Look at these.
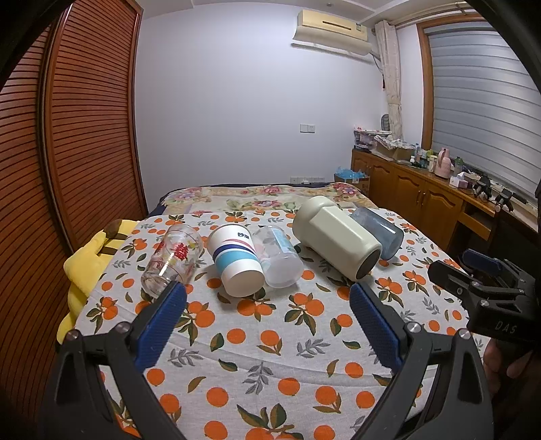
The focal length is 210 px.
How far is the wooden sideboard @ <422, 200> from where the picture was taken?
The depth is 127.2 cm.
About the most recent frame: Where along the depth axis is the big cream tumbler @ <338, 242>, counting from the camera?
27.5 cm from the camera.
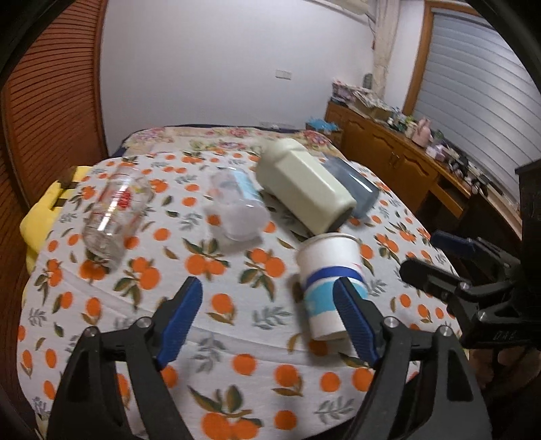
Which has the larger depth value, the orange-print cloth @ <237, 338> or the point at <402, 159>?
My answer is the point at <402, 159>.
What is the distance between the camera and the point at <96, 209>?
The camera is 16.4 cm from the point at <96, 209>.
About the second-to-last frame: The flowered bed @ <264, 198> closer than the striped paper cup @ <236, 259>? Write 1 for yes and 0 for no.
0
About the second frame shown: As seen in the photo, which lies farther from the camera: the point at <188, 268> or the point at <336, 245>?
Looks like the point at <188, 268>.
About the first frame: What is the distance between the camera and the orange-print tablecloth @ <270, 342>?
About 19.9 cm from the camera.
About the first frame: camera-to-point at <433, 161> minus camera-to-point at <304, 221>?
About 96.2 cm.
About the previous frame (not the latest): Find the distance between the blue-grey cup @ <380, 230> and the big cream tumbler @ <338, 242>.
I get 10.5 cm.
